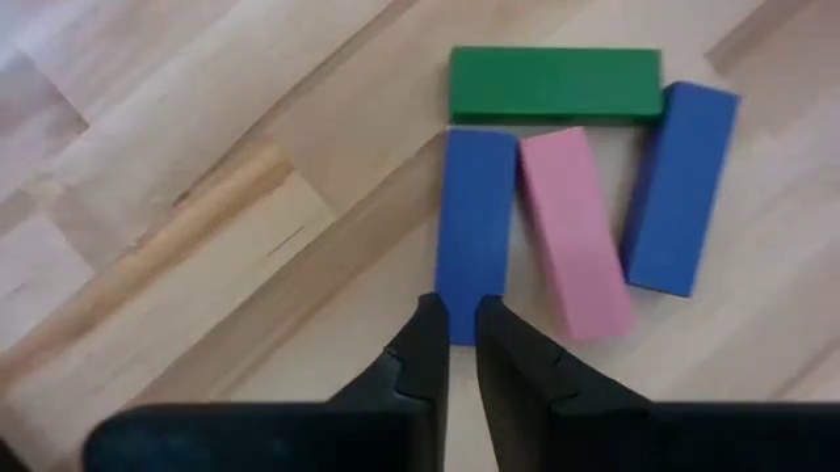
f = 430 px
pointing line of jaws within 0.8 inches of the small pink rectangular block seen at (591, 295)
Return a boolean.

False

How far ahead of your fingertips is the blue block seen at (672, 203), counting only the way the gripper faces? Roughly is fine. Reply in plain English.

To be level with the blue block seen at (672, 203), the gripper must still advance 2 inches.

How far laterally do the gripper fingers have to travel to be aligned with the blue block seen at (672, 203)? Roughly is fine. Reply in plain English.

Lining my fingers up with the blue block seen at (672, 203) takes a sideways move of 3 inches to the right.

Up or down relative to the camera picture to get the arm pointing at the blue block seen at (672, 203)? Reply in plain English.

In my own camera frame, to point at the blue block seen at (672, 203) I have to go up.

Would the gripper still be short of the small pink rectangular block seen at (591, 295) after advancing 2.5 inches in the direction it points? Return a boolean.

False

